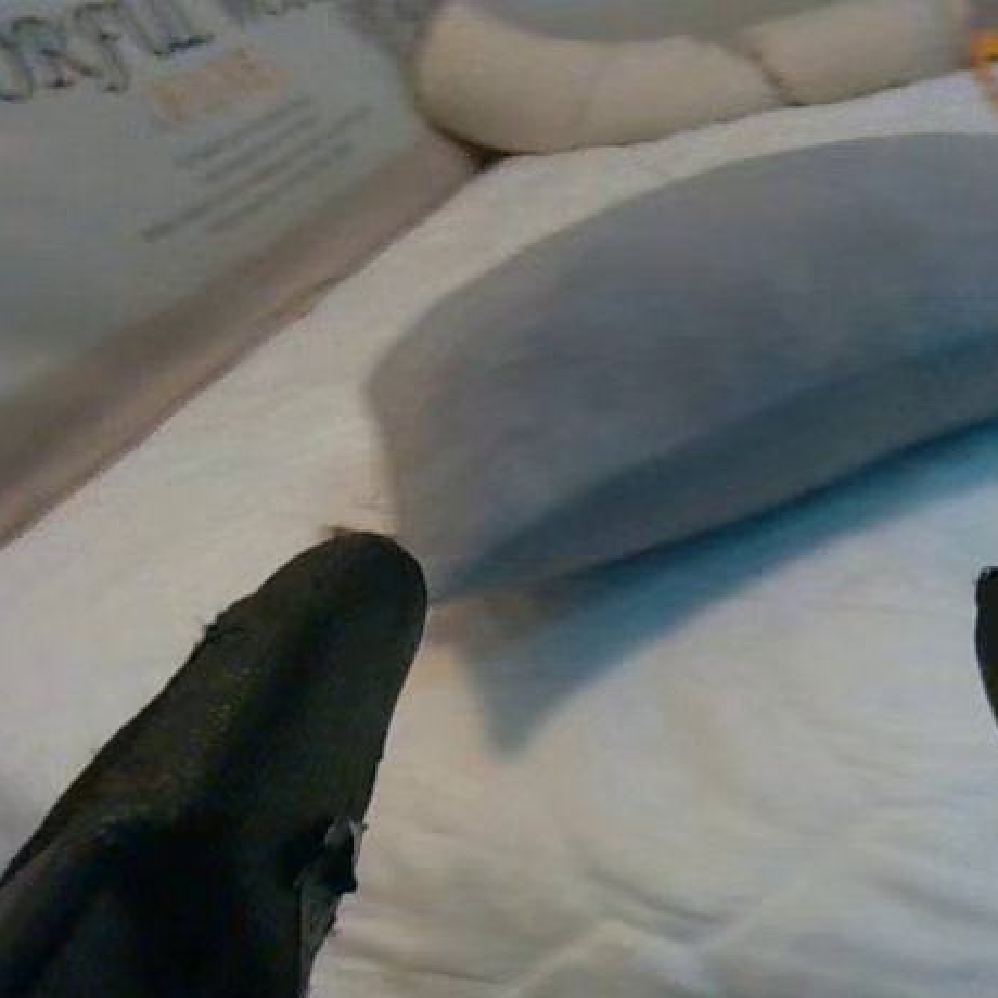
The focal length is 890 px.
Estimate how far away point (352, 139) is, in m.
0.96
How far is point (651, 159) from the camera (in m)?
1.01
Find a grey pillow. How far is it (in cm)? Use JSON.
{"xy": [779, 320], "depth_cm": 36.1}
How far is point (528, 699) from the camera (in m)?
0.38
